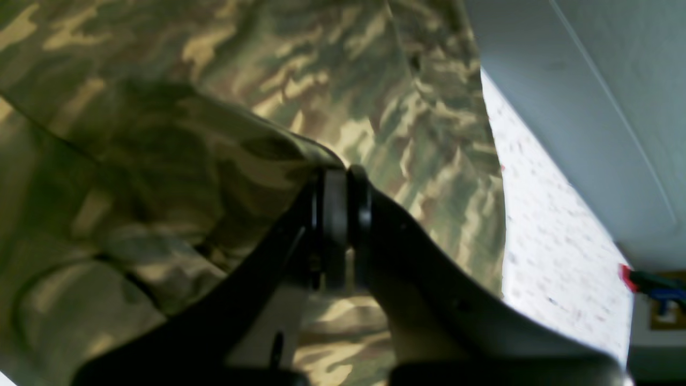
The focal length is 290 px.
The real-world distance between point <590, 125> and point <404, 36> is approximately 30.0 centimeters.
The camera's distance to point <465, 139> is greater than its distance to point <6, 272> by 21.5 centimeters.
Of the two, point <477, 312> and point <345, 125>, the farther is point <345, 125>.
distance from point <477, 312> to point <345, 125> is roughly 23.2 centimeters
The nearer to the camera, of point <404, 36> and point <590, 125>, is point <404, 36>.
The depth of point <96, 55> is 18.6 centimeters.
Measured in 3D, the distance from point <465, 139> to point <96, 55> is 35.1 centimeters.
